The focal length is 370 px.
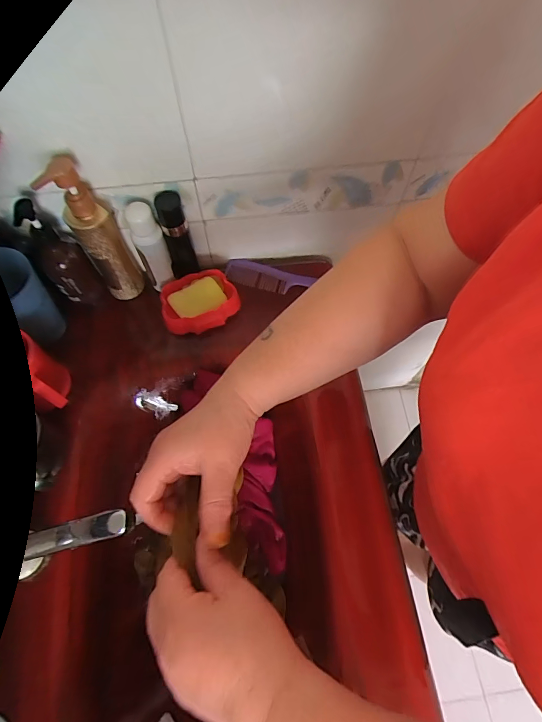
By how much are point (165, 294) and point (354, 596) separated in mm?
581

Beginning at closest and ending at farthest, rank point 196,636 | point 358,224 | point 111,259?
point 196,636, point 111,259, point 358,224

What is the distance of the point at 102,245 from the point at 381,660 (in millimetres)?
716

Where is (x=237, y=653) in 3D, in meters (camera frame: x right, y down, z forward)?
(-0.020, 0.173, 0.219)

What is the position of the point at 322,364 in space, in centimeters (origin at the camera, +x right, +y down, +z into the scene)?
(4.5, 0.3, 32.8)

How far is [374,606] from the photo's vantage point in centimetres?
60.5

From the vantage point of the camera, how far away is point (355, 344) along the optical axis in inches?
12.94

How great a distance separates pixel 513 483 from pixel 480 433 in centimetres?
3.1

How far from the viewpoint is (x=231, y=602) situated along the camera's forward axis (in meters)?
0.242

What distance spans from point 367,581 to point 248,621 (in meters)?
0.480

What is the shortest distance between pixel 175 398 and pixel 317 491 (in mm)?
329

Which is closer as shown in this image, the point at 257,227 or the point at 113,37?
the point at 113,37

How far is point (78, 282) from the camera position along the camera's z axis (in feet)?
1.802

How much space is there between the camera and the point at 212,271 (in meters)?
0.592

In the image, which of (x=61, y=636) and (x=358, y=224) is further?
(x=358, y=224)

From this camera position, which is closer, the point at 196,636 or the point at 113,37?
the point at 196,636

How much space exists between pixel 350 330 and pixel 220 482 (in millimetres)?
164

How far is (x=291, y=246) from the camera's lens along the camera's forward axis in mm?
619

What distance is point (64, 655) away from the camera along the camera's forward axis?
41.4 cm

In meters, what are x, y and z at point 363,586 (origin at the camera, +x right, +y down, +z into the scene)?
(0.156, 0.380, 0.626)

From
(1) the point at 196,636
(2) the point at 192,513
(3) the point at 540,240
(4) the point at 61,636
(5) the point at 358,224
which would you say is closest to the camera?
(3) the point at 540,240

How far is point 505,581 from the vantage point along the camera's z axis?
20.1 cm

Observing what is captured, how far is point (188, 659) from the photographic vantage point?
22.3 centimetres
